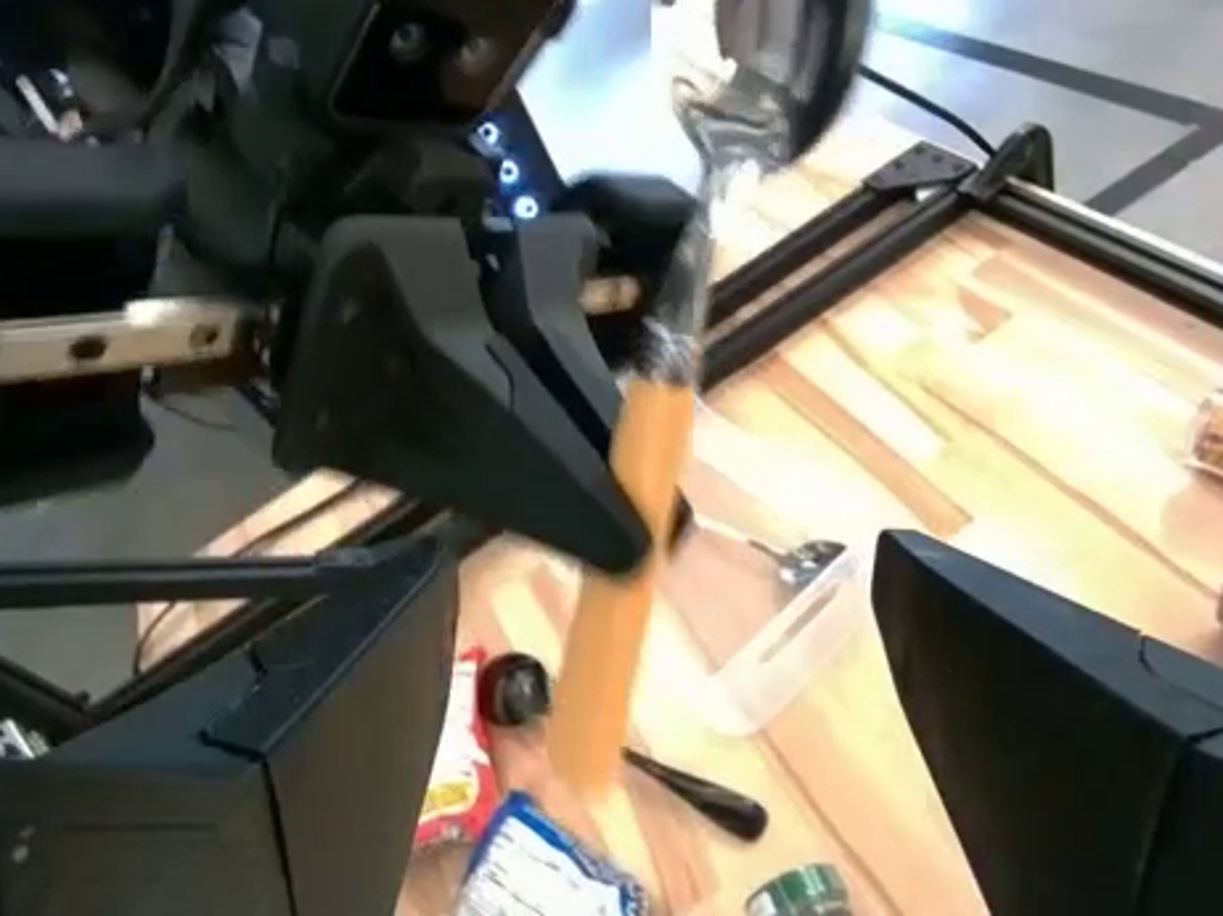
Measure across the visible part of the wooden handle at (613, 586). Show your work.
True size ≈ 1.4 cm
Opposite edges: (584, 580), (654, 595)
Size in the image = √((654 - 584)² + (595 - 580)²) = 72 px
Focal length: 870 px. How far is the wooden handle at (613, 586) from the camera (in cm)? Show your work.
Depth = focal length × true size / size in the image = 870 × 1.4 / 72 = 16.9 cm
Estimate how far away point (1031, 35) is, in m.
2.332
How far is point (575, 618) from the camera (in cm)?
17.1
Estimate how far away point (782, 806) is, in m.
0.420
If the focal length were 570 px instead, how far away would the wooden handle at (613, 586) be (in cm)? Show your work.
Depth = focal length × true size / size in the image = 570 × 1.4 / 72 = 11.1 cm
